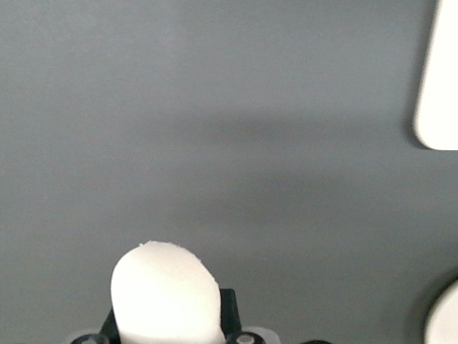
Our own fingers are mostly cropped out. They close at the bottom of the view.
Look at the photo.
* **fingertips → the bun at pixel <166, 323>:** 4.7 cm
